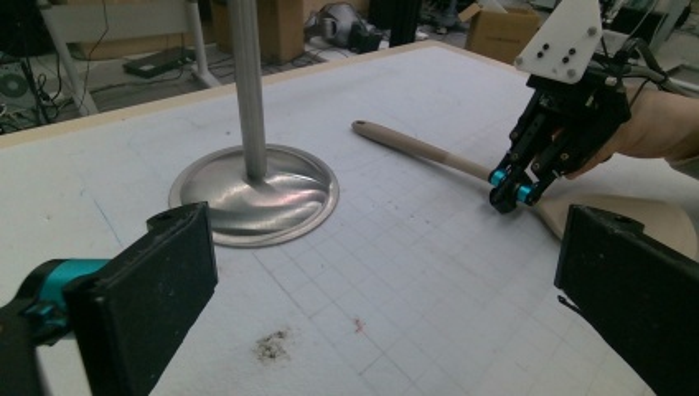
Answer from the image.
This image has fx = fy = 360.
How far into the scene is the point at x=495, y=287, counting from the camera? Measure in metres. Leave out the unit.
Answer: 0.268
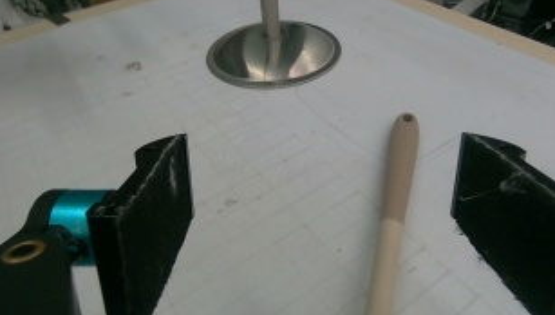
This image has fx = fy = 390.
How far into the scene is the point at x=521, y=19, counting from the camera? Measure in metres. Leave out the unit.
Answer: 1.454
